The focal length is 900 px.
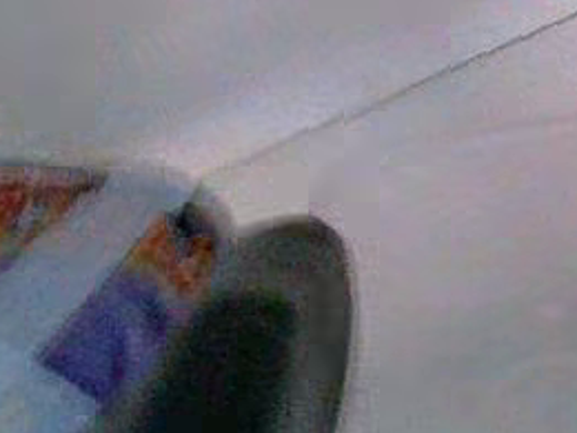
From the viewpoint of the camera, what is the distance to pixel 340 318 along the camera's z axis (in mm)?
89

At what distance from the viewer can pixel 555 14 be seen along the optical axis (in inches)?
10.40

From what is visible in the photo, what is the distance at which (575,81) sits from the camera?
27.6 centimetres

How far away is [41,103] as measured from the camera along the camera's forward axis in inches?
10.28

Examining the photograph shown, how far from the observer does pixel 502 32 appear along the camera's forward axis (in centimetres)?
26.6

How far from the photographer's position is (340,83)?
10.71 inches

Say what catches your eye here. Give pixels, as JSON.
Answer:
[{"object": "shelf", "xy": [538, 225]}]

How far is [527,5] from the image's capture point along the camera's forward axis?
0.261 metres

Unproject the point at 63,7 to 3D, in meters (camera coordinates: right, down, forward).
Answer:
(-0.057, -0.054, 0.240)

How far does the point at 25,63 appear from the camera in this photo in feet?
0.823
